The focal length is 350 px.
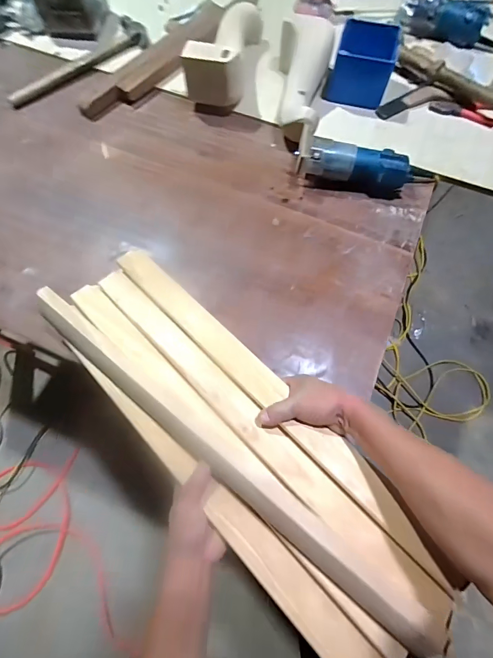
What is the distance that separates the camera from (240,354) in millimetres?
556

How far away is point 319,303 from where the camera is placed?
650 millimetres

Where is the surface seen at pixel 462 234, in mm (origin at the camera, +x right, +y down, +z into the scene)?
(969, -424, 1568)

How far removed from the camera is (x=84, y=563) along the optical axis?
1.222m

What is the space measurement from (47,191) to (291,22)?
610mm

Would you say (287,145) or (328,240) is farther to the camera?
(287,145)

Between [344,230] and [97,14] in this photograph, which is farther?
[97,14]

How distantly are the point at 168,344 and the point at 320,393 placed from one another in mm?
252

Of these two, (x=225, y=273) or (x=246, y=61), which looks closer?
(x=225, y=273)

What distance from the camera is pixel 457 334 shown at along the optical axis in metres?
1.525

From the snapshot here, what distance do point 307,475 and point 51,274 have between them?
600mm

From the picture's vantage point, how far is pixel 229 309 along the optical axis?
65.1 cm

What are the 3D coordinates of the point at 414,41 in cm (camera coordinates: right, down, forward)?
(41.6, -71.3, 86.9)

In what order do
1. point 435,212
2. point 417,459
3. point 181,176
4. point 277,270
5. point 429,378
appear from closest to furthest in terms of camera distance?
1. point 417,459
2. point 277,270
3. point 181,176
4. point 429,378
5. point 435,212

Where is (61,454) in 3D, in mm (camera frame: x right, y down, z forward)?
(-702, 474, 1325)

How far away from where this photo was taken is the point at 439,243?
160.5cm

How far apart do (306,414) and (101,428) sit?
1104 mm

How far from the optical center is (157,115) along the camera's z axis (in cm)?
82.9

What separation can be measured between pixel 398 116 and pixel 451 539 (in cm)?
83.9

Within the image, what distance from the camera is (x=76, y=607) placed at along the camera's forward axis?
46.50 inches

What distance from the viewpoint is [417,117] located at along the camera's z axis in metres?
0.794

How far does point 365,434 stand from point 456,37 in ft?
3.336

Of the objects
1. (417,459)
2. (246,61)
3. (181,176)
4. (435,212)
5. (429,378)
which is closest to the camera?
(417,459)
